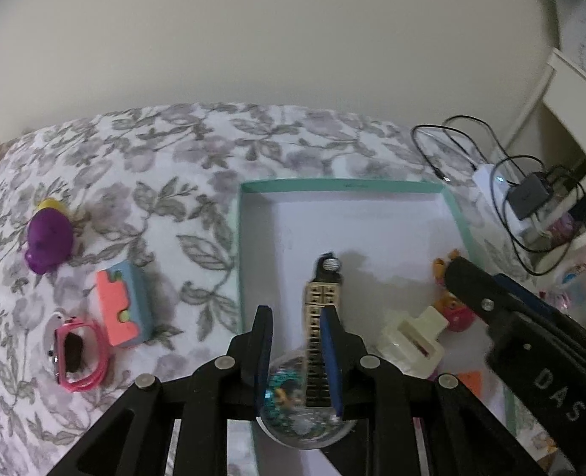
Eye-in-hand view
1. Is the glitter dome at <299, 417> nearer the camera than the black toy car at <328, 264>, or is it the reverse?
the glitter dome
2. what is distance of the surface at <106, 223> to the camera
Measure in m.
0.226 m
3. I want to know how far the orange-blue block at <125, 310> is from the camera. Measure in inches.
6.7 in
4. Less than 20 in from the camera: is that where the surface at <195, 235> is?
yes
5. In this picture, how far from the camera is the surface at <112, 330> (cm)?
15.8 cm
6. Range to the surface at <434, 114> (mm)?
383 mm
